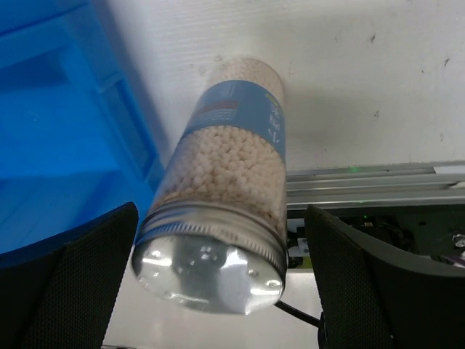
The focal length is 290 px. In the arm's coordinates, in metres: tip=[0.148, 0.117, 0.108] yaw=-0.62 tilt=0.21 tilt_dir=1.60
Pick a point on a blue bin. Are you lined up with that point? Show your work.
Blue bin: pixel (80, 155)
Where the gripper would land: (220, 210)
Gap right in the image ≈ -0.154 m
Gap up in the image ≈ -0.052 m, after correcting for the viewing angle (in raw pixels, the point is above the landing spot)
Image right, in the arm's axes = (cos(yaw), sin(yaw)) = (cos(-0.62), sin(-0.62)) = (0.814, -0.581)
Image up, in the arm's axes = (-sin(yaw), cos(yaw)) = (0.581, 0.814)
Move = gap right * image right + gap up * image up = -0.154 * (0.814, -0.581) + (-0.052) * (0.581, 0.814) = (-0.156, 0.047) m
Target = tip + move = (0.148, 0.117) + (-0.156, 0.047) = (-0.008, 0.164) m
Length of the move = sqrt((-0.156)^2 + 0.047^2) = 0.163 m
Lined up (within 0.02 m)? 0.163 >= 0.02, so no
